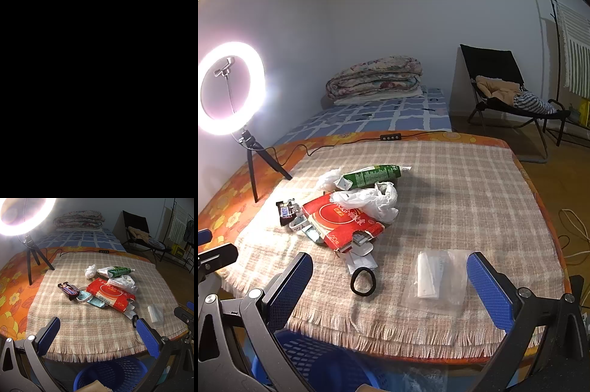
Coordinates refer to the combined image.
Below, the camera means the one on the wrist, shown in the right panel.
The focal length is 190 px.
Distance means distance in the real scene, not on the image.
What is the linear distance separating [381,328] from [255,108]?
21.23 inches

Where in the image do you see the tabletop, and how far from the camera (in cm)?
(454, 187), 37.3 cm

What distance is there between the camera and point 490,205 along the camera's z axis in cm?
32.7

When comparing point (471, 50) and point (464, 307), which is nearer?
point (464, 307)

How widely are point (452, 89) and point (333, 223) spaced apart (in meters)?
1.754

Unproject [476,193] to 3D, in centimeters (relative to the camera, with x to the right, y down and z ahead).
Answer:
(16.9, -0.5, 35.3)

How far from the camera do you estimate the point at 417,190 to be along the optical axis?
1.233ft

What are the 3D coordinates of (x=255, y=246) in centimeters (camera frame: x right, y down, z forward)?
(-28.8, 10.3, 29.6)

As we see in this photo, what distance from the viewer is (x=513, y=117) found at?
1.490 meters

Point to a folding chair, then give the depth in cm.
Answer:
[495, 65], 110.0 cm

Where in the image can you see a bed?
(394,115)

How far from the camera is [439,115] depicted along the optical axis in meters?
0.801

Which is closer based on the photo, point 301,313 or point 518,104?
point 301,313

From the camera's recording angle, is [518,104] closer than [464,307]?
No

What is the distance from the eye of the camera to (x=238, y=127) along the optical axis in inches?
13.26

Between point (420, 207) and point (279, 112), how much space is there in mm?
1106

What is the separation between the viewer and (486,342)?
15.6cm

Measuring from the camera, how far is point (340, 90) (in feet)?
3.930

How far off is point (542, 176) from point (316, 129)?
1336 millimetres

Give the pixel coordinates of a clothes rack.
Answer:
(558,61)

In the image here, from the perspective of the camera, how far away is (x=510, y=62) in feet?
3.504
